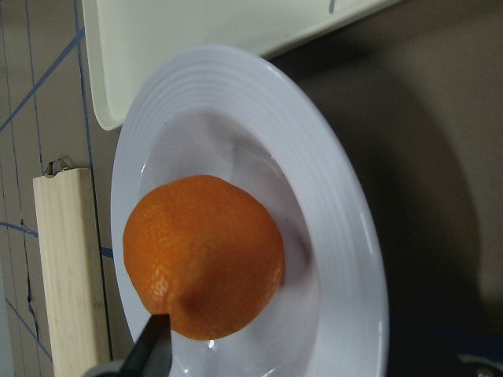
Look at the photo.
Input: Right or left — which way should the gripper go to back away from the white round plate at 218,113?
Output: right
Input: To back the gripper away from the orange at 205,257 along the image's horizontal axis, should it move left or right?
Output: right
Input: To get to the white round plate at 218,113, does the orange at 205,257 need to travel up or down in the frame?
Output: up
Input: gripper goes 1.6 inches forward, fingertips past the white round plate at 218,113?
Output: yes
